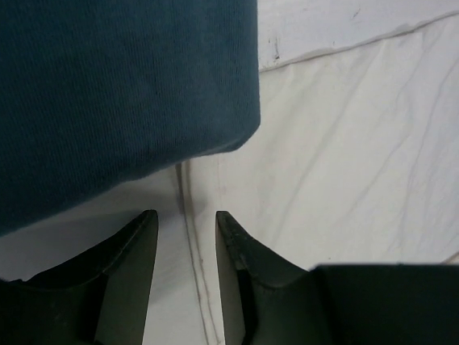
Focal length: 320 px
the teal shirt located at 88,86 left-right offset:
Left 0.019 m.
the white hem located at 198,264 horizontal offset from tool tip:
Right 0.006 m.
